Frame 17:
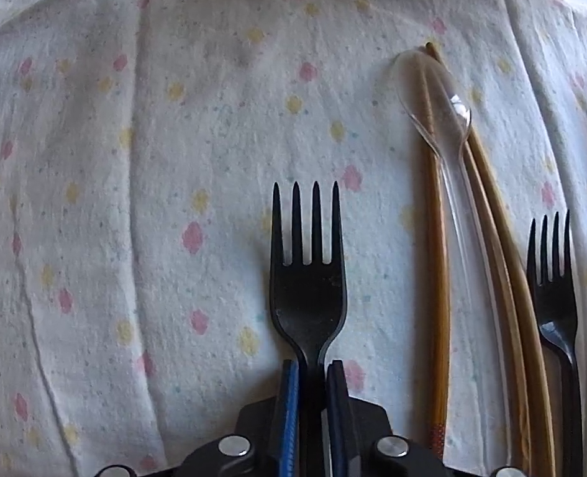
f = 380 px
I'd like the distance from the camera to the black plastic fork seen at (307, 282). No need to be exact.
about 13 cm

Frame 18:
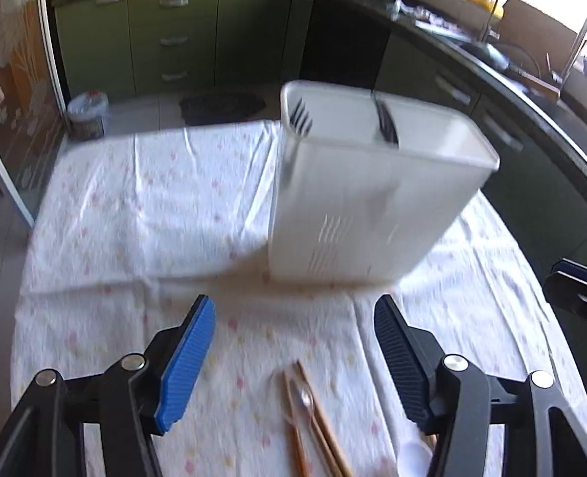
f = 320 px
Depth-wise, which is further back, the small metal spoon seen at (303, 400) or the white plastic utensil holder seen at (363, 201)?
the small metal spoon

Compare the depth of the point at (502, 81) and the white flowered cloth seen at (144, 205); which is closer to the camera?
the white flowered cloth seen at (144, 205)

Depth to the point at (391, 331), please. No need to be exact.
about 10 cm

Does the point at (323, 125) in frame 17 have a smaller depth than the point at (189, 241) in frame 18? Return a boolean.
true

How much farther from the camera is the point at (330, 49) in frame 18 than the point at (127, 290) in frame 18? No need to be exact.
about 91 cm

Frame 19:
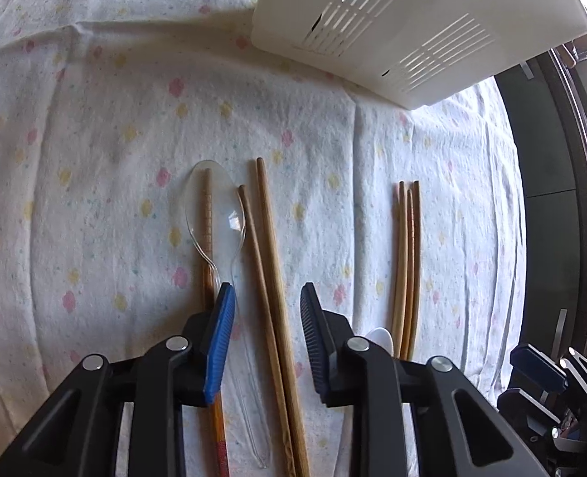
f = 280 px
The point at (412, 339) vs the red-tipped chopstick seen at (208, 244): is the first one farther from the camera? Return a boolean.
true

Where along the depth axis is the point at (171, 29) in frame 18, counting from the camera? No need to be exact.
about 129 cm

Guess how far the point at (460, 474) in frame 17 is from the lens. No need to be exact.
about 7 cm

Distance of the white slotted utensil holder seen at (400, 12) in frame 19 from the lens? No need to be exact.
about 9 cm

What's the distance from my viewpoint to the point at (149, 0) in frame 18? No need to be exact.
about 110 cm

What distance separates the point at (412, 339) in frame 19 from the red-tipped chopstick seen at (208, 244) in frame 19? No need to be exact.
about 15 cm

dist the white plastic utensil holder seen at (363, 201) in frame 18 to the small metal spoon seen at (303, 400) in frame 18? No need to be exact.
about 16 cm

